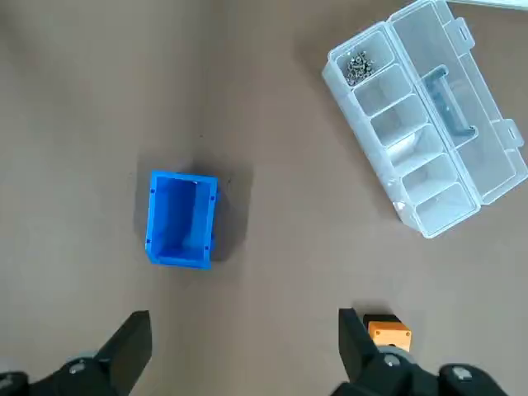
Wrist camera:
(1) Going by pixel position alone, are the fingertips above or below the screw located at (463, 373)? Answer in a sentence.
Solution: The fingertips appear above the screw located at (463, 373) in the photo.
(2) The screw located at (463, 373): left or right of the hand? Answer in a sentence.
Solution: The answer is right.
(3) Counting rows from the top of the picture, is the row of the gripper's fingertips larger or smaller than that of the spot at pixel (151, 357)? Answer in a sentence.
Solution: The row number is smaller for the gripper's fingertips.
